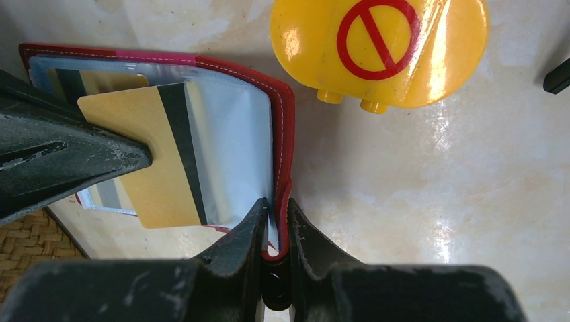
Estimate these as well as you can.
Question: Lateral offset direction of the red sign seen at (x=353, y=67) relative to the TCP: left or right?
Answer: right

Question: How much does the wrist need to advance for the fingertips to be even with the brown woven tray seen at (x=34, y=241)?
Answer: ~9 mm

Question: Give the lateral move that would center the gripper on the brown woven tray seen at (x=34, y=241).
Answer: left 173 mm

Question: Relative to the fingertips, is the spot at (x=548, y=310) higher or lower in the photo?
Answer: lower

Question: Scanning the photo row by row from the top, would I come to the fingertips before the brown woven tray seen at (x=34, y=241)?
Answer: yes

